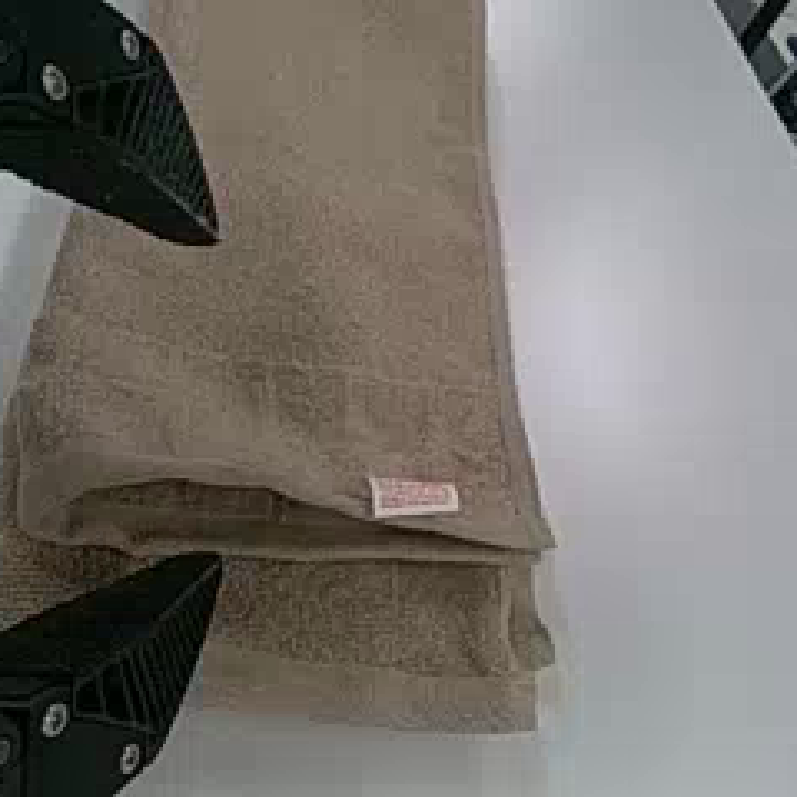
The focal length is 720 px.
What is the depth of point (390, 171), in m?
0.341
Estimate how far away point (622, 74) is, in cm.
50.5
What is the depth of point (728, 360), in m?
0.376
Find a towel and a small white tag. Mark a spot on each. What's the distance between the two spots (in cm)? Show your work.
Towel: at (264, 370), depth: about 25.3 cm
Small white tag: at (406, 499), depth: about 24.7 cm
Gap in the image plane: about 6.8 cm
Depth gap = 25.3 - 24.7 = 0.6 cm
Total distance = sqrt(gap in the image plane^2 + depth gap^2) = sqrt(6.8^2 + 0.6^2) = 6.8 cm
